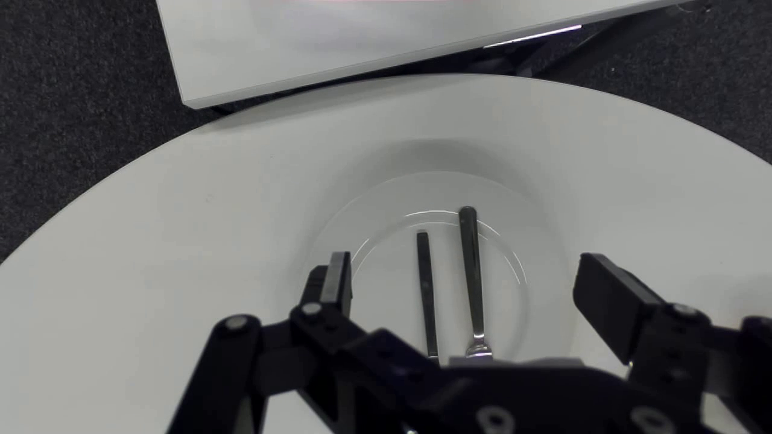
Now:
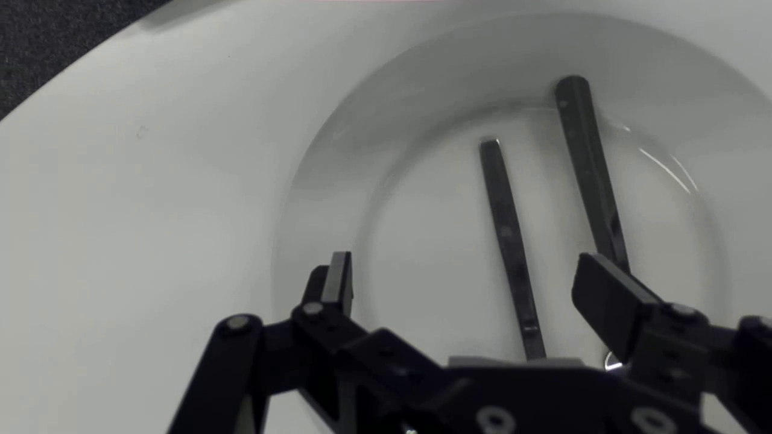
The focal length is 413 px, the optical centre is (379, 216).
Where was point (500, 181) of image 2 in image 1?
[425, 258]
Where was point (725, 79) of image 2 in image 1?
[542, 222]
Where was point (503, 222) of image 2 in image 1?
[423, 280]
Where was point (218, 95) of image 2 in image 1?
[262, 182]
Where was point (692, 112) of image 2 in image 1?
[525, 235]
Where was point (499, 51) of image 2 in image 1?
[433, 189]
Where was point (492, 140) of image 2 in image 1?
[424, 232]
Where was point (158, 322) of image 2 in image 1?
[213, 317]
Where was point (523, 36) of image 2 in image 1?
[447, 184]
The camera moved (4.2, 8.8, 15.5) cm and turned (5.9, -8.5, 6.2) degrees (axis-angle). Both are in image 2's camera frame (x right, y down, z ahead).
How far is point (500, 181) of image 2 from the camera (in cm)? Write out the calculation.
In image 1: (425, 258)
Lens distortion: small
With the camera's turn undone = (425, 258) rotated by (-5.9, 8.5, -6.2) degrees = (497, 295)
Shift in y = 295 - 181 = 114 px
Pixels from centre = 295 - 216 = 79 px
Depth = (focal length · move down - pixels from centre · move ahead) / shift = (413 · 8.8 - 79 · 15.5) / 114 = (3634.4 - 1224.5) / 114 = 2409.9 / 114 = 21.1 cm
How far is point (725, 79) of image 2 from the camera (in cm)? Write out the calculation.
In image 1: (542, 222)
Lens distortion: small
With the camera's turn undone = (542, 222) rotated by (-5.9, 8.5, -6.2) degrees = (621, 244)
Shift in y = 244 - 79 = 165 px
Pixels from centre = 244 - 216 = 28 px
Depth = (focal length · move down - pixels from centre · move ahead) / shift = (413 · 8.8 - 28 · 15.5) / 165 = (3634.4 - 434) / 165 = 3200.4 / 165 = 19.4 cm
